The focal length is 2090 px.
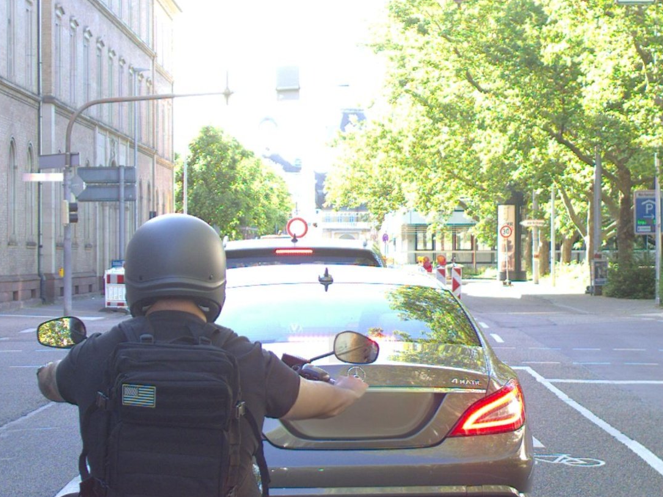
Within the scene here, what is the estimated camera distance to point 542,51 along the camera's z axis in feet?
226

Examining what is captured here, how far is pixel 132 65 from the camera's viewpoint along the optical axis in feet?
252

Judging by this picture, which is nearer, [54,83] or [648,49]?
[648,49]

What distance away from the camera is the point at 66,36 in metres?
60.9

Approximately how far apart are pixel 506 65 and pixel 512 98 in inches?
210

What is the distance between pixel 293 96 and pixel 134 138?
2501cm

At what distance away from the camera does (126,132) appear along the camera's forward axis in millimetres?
74180

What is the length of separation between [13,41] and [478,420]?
1826 inches

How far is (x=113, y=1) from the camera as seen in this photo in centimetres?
7103

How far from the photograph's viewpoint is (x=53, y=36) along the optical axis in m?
60.2

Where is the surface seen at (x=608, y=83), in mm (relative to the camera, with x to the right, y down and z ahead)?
(7726, -4565, 58351)

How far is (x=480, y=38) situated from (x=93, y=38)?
49.3 feet

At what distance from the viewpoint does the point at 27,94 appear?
55.4 m

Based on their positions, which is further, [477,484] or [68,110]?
[68,110]

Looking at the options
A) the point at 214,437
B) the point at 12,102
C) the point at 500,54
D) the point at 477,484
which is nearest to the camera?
the point at 214,437

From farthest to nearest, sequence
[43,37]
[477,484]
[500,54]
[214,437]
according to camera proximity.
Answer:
[500,54] → [43,37] → [477,484] → [214,437]

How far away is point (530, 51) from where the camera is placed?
70.7 meters

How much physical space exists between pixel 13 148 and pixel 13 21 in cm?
324

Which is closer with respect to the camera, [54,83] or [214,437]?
[214,437]

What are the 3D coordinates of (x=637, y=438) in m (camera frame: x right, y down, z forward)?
(2.49, 1.54, 17.00)

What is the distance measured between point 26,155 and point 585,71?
23.5 meters

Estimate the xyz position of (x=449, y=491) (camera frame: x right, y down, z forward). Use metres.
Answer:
(0.51, 1.05, 9.08)

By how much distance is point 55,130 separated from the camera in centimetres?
6050
